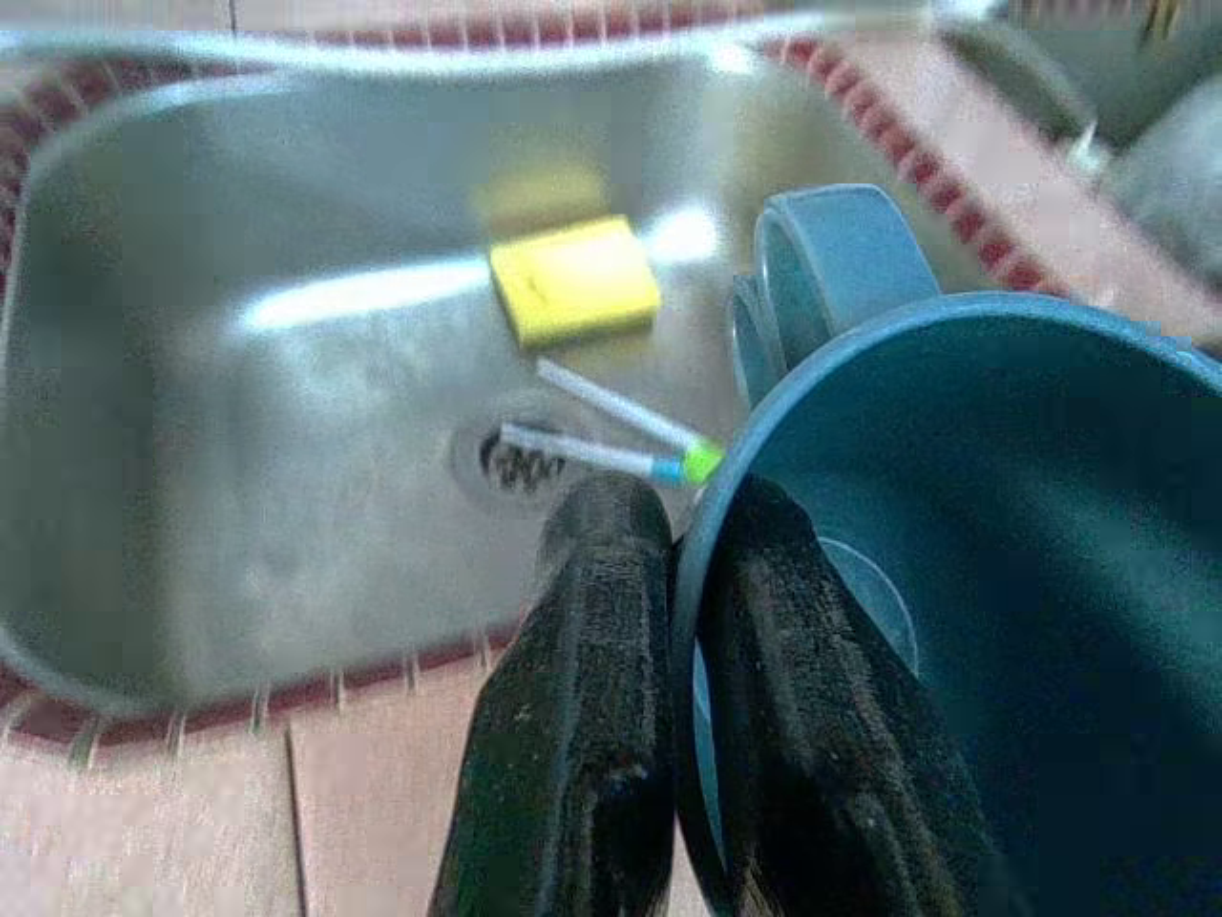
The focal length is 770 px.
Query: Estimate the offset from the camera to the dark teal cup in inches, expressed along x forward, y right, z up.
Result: 4.0, 2.0, 0.0
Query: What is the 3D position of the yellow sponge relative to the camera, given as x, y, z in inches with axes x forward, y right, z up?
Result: 19.2, -1.0, 4.3
